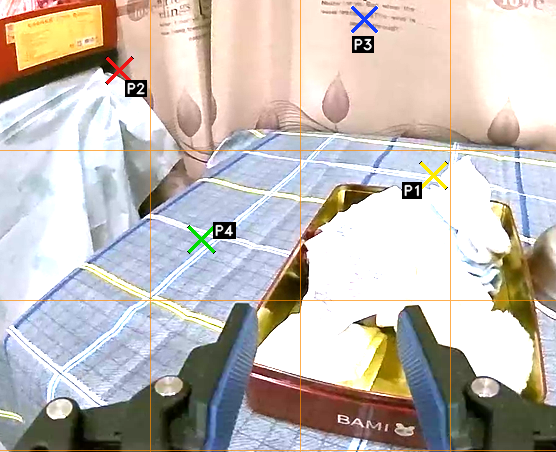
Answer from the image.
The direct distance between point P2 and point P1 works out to 0.76 meters.
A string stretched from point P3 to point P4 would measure 0.41 meters.
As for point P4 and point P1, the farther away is point P1.
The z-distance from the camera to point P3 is 0.52 meters.
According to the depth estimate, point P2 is 0.83 meters from the camera.
